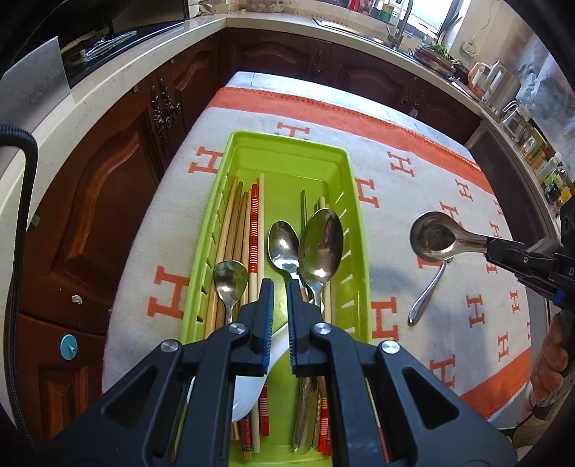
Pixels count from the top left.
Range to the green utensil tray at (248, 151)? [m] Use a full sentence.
The green utensil tray at (248, 151) lies at roughly 0.218 m from the camera.
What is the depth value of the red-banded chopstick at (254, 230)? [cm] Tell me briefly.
The red-banded chopstick at (254, 230) sits 19.2 cm from the camera.
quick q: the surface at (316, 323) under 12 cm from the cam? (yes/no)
Yes.
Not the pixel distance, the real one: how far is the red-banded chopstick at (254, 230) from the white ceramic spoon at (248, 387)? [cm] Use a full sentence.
Measured in 3D, the distance from the red-banded chopstick at (254, 230) to the white ceramic spoon at (248, 387) is 12.8 cm.
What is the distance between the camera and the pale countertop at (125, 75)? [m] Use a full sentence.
In camera coordinates, the pale countertop at (125, 75) has a depth of 0.185 m.
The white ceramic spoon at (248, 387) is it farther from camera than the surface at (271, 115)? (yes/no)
No.
